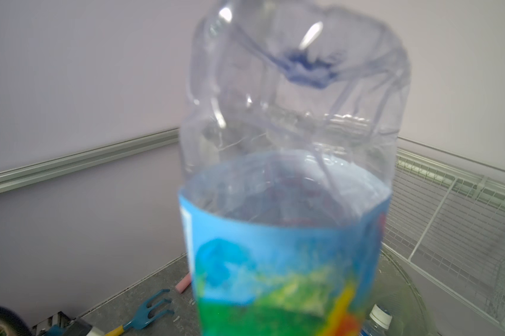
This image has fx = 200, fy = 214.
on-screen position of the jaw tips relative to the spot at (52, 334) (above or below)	Above.
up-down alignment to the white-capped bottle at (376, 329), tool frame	Down 29cm.
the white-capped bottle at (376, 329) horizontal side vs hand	Right.
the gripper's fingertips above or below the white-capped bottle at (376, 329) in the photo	Above.
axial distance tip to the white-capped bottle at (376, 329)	12cm.
